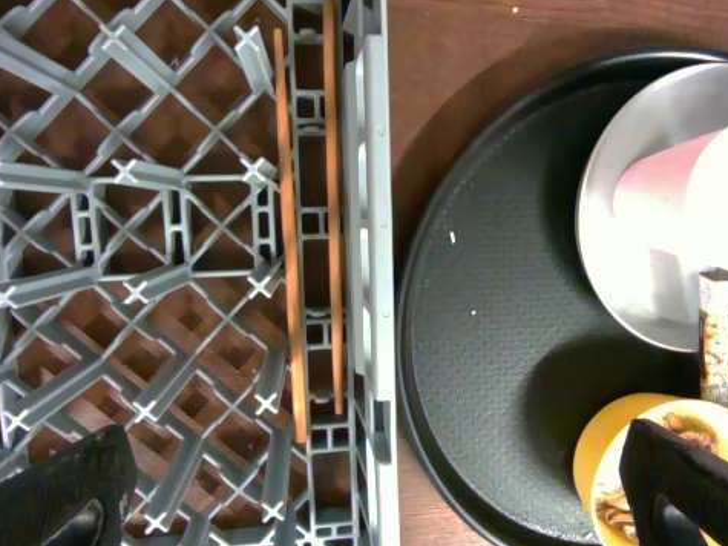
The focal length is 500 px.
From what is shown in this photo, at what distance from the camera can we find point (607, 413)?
1.104 feet

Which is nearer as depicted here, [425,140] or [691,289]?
[425,140]

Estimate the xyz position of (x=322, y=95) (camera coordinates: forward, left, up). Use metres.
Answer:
(0.288, 0.024, 0.102)

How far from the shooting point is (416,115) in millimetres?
311

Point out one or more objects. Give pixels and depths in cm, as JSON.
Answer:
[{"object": "chopsticks", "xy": [291, 227], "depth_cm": 28.6}]

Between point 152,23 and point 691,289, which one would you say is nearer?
point 152,23

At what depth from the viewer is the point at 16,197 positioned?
0.943 ft

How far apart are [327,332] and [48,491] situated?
0.234m

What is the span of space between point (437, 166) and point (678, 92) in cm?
16.3

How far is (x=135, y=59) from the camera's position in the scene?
0.225 meters

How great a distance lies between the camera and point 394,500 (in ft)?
0.763

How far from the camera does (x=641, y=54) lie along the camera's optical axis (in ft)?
0.983

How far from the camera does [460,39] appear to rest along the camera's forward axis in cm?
30.9

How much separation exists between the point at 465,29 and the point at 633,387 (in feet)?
0.884

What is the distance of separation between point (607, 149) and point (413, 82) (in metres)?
0.131

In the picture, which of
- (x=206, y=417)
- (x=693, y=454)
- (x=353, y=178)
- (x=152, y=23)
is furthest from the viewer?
(x=206, y=417)

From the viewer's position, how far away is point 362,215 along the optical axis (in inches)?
9.55

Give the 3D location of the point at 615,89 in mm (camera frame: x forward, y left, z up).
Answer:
(318, -165, 120)
